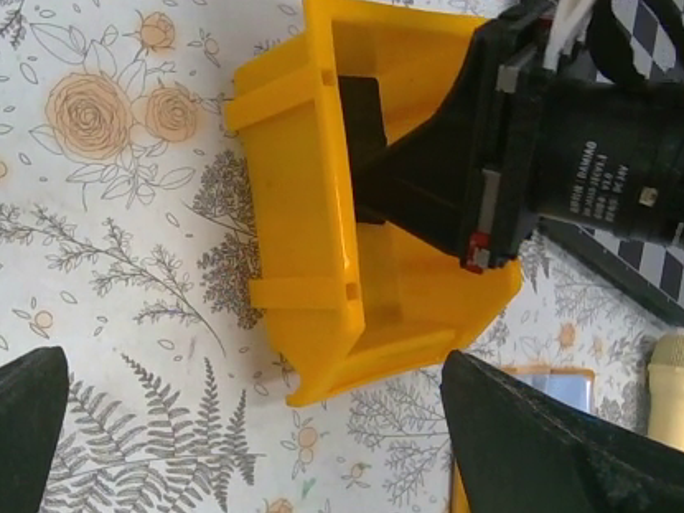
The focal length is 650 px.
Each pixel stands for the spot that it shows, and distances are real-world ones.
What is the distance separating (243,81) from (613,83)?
161mm

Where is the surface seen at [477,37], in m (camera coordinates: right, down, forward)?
(0.051, -0.084, 0.258)

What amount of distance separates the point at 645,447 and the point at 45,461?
11.1cm

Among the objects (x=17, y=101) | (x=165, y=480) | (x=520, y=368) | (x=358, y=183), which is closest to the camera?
(x=17, y=101)

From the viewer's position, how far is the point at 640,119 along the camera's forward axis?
0.248 metres

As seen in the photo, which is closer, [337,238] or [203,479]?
[337,238]

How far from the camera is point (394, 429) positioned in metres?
0.392

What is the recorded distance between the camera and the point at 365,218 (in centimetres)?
36.9

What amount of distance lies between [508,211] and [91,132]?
7.17 inches

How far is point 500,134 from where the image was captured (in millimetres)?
270

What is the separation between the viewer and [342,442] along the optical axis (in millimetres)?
365

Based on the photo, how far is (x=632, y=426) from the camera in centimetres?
57.4

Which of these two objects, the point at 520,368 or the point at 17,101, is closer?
the point at 17,101

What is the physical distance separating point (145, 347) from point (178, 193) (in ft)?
0.247

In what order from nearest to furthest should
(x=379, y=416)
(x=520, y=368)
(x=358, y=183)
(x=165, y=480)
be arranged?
(x=165, y=480), (x=358, y=183), (x=379, y=416), (x=520, y=368)

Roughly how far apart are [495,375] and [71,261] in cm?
20.7

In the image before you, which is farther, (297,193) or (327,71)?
(297,193)

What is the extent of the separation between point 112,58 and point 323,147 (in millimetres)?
109

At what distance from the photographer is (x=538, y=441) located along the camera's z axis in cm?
10.3

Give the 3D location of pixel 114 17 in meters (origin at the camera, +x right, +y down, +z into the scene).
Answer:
(-0.105, -0.110, 0.291)

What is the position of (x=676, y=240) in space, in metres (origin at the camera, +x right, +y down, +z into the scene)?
(0.123, -0.006, 0.255)

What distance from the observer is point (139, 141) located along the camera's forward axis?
295 millimetres

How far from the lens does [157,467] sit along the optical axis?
0.290 meters
